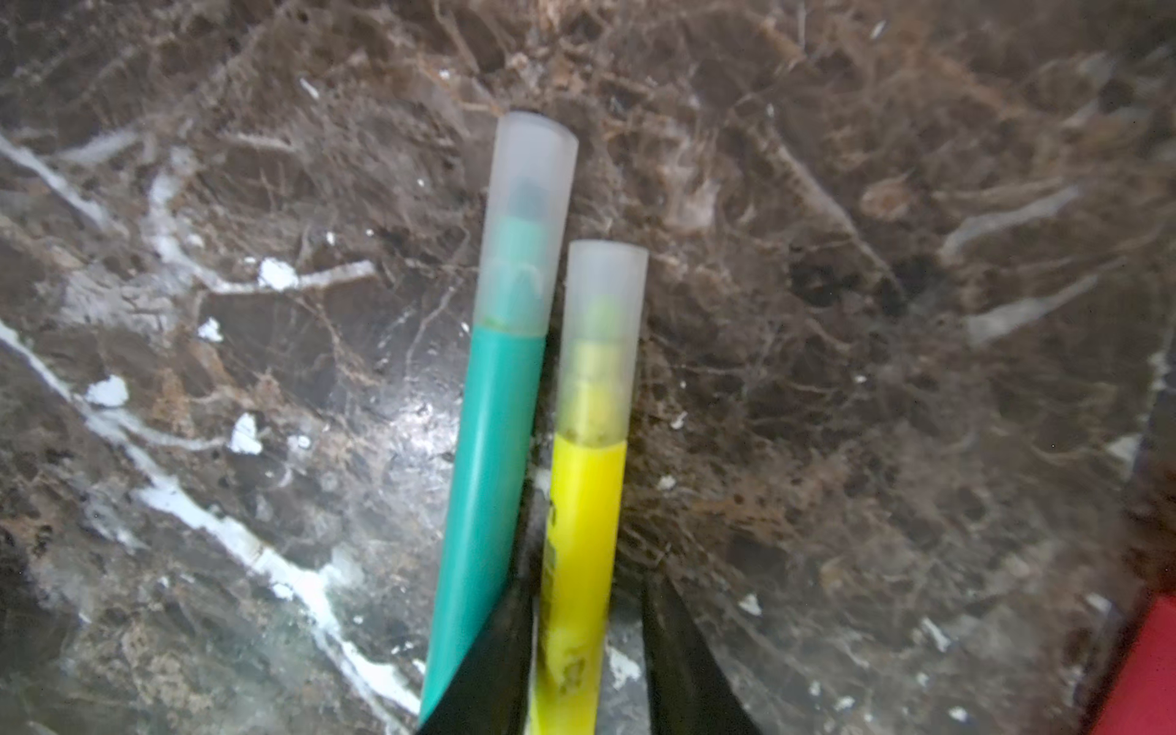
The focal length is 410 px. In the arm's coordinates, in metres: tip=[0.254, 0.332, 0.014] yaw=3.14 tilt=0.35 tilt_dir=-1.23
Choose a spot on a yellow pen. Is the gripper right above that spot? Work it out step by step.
Yellow pen: pixel (577, 537)
Spot straight below the gripper: (588, 600)
Offset right in the image ≈ -0.001 m
Offset up in the image ≈ 0.021 m
Image right, in the arm's axes = (cos(yaw), sin(yaw)) = (cos(3.14), sin(3.14)) = (-1.000, 0.002)
Image up, in the arm's axes = (-sin(yaw), cos(yaw)) = (-0.002, -1.000)
Move = offset right × image right + offset up × image up = -0.001 × (-1.000, 0.002) + 0.021 × (-0.002, -1.000) = (0.001, -0.021) m
Target = tip + move = (0.254, 0.332) + (0.001, -0.021) = (0.255, 0.311) m
Length of the move = √(0.001² + (-0.021)²) = 0.021 m
Lined up (within 0.02 m)? 0.021 ≥ 0.02, so no
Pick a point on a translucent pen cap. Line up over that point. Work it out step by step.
Translucent pen cap: pixel (533, 166)
Spot straight below the gripper: (588, 600)
Offset right in the image ≈ -0.010 m
Offset up in the image ≈ 0.086 m
Image right, in the arm's axes = (cos(yaw), sin(yaw)) = (cos(3.14), sin(3.14)) = (-1.000, 0.002)
Image up, in the arm's axes = (-sin(yaw), cos(yaw)) = (-0.002, -1.000)
Move = offset right × image right + offset up × image up = -0.010 × (-1.000, 0.002) + 0.086 × (-0.002, -1.000) = (0.010, -0.086) m
Target = tip + move = (0.254, 0.332) + (0.010, -0.086) = (0.264, 0.246) m
Length of the move = √(0.010² + (-0.086)²) = 0.087 m
Lined up before moving (within 0.02 m)? 0.087 ≥ 0.02, so no
